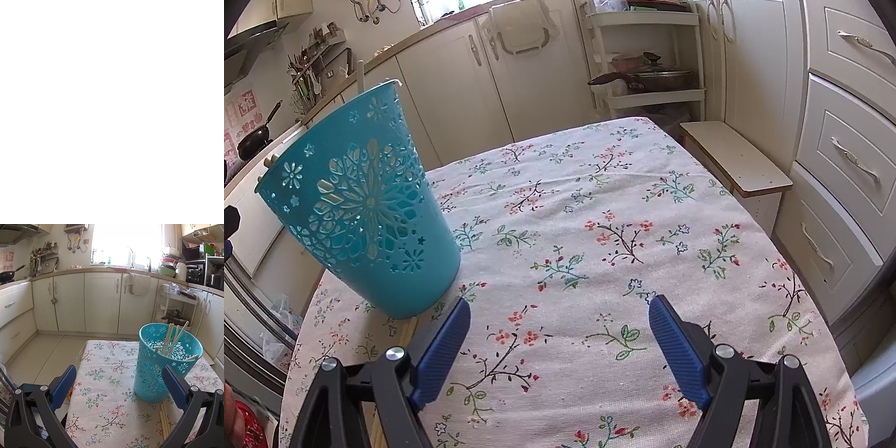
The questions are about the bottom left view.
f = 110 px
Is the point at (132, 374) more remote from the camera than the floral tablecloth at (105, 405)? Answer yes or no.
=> yes
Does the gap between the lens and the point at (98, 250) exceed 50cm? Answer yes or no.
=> yes
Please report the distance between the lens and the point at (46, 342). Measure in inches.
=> 43.1in
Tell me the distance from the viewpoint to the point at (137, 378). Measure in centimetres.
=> 20.4cm
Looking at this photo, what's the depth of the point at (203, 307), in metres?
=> 0.653m
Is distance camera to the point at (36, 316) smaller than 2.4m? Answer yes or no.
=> yes
